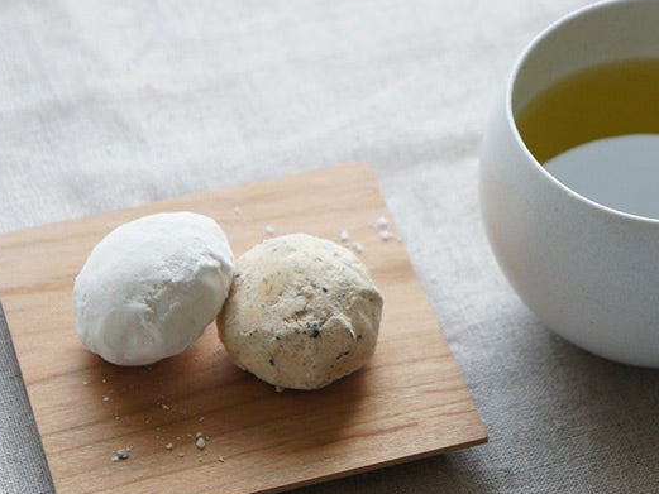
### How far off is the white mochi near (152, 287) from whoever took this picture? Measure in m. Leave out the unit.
0.441

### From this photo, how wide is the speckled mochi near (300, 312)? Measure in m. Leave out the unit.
0.045

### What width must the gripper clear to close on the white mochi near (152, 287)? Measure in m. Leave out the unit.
0.049

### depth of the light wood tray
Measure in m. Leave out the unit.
0.459

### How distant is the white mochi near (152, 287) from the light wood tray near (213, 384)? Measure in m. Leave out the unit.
0.036

